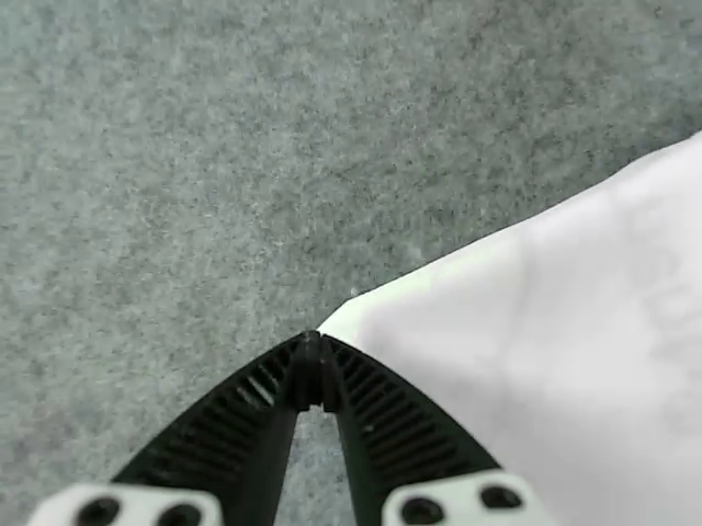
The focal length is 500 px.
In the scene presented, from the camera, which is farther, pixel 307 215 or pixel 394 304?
pixel 307 215

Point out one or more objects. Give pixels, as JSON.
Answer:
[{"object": "white shirt", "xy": [548, 363]}]

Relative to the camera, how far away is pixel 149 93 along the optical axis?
0.17 meters

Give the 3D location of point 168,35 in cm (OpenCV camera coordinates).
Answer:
(-5.8, -7.6, 17.0)

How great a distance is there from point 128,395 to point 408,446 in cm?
11.0

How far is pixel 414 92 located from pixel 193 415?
12.3 cm

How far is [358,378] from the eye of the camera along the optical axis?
107mm

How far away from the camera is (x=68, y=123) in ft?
0.56

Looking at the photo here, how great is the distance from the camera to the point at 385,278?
16.2cm

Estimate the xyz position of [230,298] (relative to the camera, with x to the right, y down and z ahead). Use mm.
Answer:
(-36, 13, 163)

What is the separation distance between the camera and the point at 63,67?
17.1 cm

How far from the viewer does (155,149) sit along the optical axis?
0.17m

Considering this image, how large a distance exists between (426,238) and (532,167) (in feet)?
0.14

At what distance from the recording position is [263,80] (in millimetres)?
168

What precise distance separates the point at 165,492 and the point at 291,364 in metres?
0.04

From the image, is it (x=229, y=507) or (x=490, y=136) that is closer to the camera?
(x=229, y=507)

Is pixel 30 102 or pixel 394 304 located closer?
pixel 394 304

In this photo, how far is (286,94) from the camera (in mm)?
168
